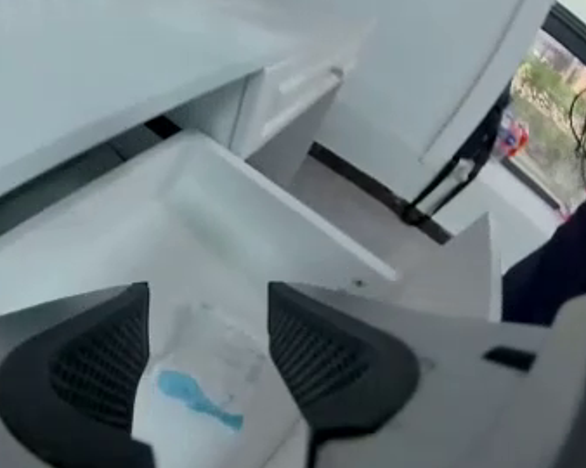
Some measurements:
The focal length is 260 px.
drawer in view - Yes.
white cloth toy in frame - No.
